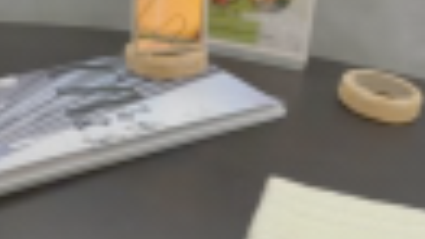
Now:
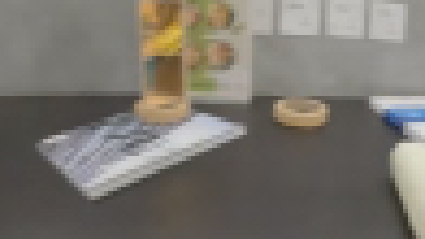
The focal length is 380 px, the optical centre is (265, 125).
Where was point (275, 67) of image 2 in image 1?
[349, 21]
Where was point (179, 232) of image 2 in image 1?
out of view
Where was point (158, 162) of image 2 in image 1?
[117, 146]
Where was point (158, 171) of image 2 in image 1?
[113, 161]
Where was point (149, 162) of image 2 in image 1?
[101, 144]
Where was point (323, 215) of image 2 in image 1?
out of view
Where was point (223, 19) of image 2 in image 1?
out of view
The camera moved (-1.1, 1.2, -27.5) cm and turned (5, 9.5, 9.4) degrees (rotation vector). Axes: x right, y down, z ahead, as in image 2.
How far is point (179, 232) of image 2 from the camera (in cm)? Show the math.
Match in image 1: out of view, so can't triangulate
Estimated depth ≈ 40.8 cm
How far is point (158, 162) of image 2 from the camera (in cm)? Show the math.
Match in image 1: (117, 146)
Lens distortion: too large to triangulate
Estimated depth ≈ 54.2 cm
